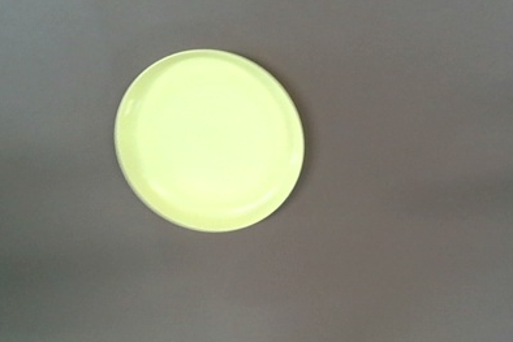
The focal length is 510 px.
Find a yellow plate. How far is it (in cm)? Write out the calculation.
Position in the image: (210, 137)
Edge pixels: (115, 140), (302, 140)
Span in the image = 302 - 115 = 187 px
Actual span ≈ 18.6 cm
Depth = focal length × actual span / span in the image = 510 × 18.6 / 187 = 50.7 cm
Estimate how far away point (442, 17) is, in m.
0.469
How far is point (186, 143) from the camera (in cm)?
51.2
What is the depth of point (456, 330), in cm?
60.0
